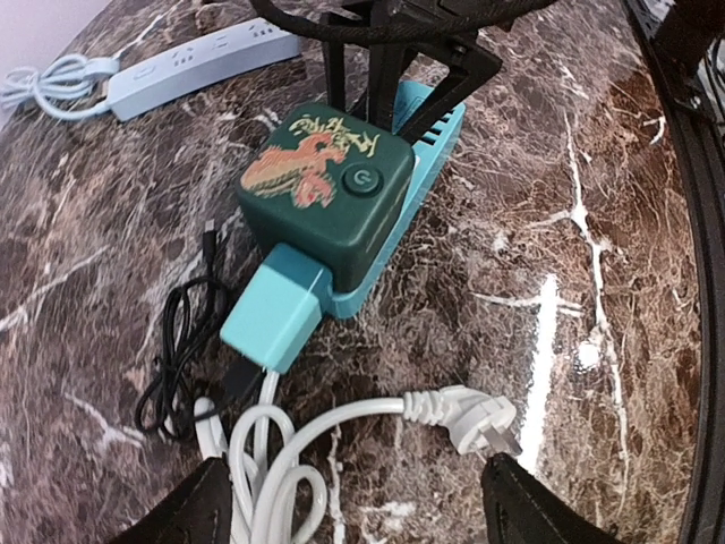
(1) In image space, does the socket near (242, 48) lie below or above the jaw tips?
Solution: above
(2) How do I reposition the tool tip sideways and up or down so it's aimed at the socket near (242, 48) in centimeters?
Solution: 9.2 cm to the left / 14.3 cm up
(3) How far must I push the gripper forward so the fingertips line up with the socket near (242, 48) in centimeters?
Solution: 25.6 cm
